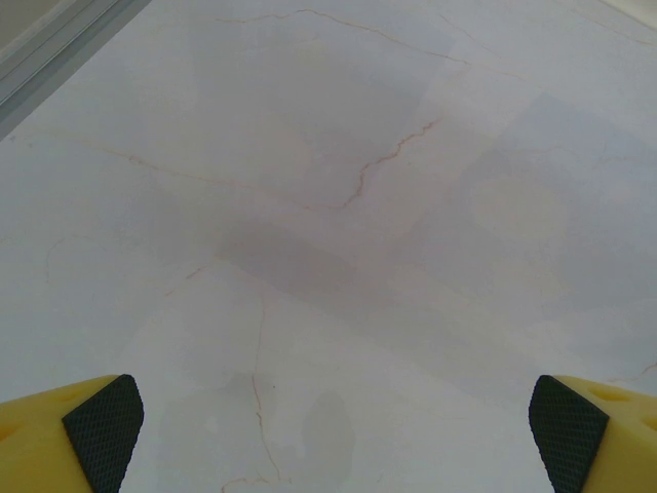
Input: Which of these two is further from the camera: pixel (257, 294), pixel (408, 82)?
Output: pixel (408, 82)
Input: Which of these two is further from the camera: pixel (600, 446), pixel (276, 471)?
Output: pixel (276, 471)
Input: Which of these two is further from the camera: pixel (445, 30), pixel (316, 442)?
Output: pixel (445, 30)
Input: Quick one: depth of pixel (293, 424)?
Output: roughly 0.195 m
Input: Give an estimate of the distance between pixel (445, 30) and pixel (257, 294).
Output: roughly 0.254 m
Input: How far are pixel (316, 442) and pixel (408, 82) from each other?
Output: roughly 0.239 m
